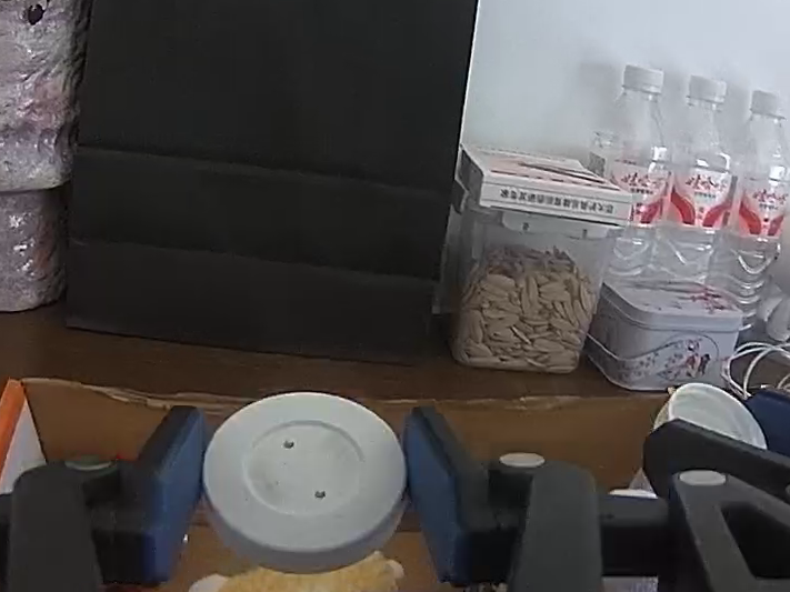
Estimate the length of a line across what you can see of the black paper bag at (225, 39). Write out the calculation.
Actual size ≈ 24.9 cm
Opposite edges: (91, 22), (467, 70)
Apparent size = sqrt((467 - 91)^2 + (70 - 22)^2) = 379 px
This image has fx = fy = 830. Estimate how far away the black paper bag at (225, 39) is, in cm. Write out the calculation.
Depth = focal length * actual size / apparent size = 830 * 24.9 / 379 = 54.5 cm
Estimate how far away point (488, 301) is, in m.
0.565
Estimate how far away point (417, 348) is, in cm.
57.4
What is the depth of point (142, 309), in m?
0.569
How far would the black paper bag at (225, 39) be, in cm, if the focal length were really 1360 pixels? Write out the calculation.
Depth = focal length * actual size / apparent size = 1360 * 24.9 / 379 = 89.4 cm
